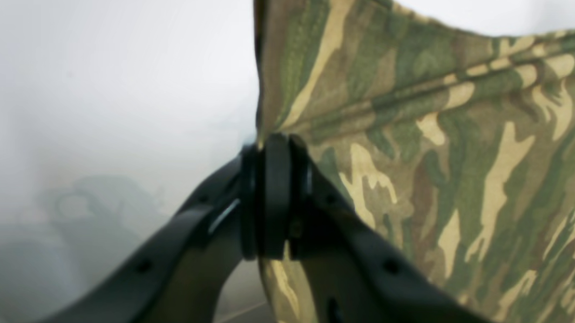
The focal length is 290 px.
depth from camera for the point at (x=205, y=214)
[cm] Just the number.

7.7

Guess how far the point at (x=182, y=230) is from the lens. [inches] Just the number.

2.8

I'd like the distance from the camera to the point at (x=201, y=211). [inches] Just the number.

3.1

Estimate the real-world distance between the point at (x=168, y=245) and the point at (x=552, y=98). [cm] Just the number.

30.8

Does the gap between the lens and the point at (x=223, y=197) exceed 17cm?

no

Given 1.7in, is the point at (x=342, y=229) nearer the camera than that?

no

